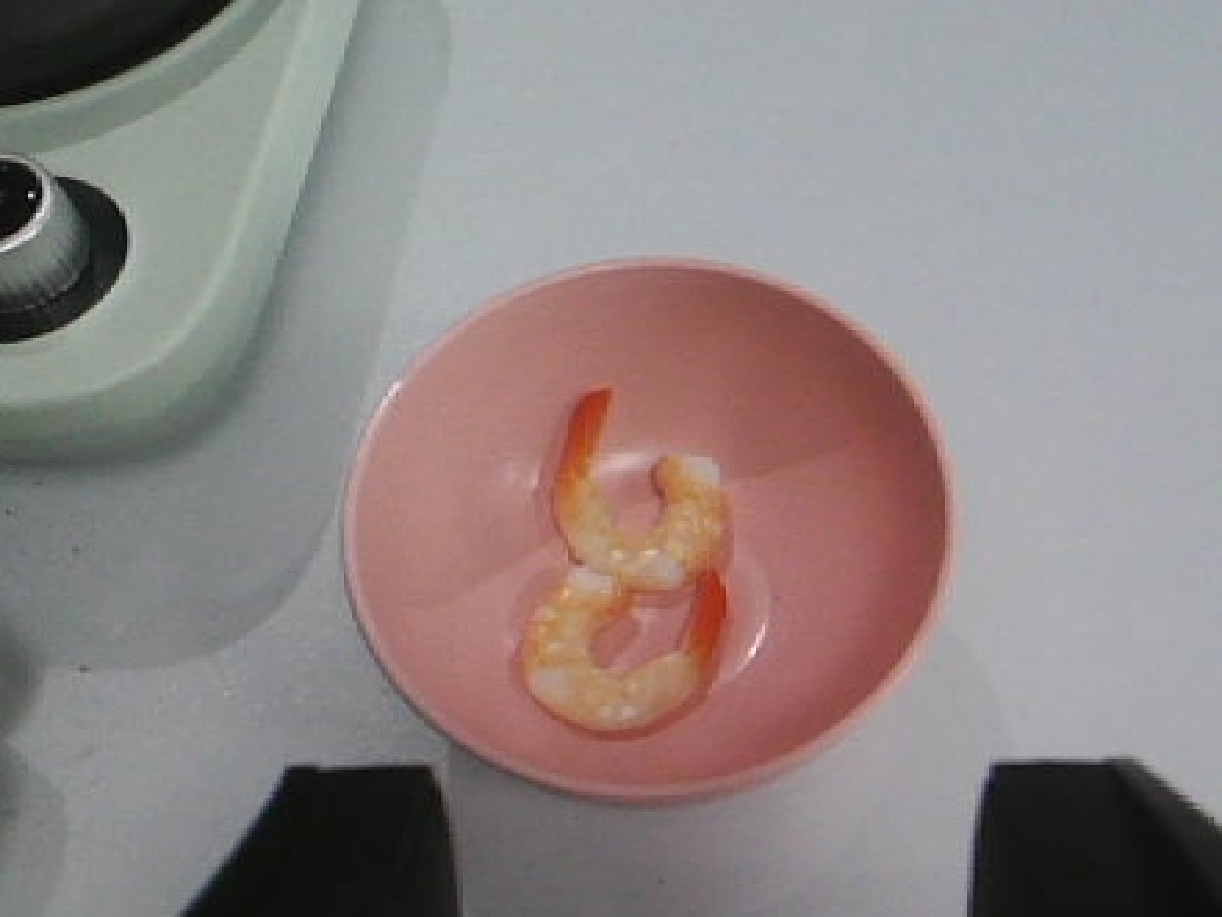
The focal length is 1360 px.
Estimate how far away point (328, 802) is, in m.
0.11
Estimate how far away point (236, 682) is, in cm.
34.7
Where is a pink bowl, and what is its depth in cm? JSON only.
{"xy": [730, 364], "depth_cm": 34.7}
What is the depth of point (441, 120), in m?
0.44
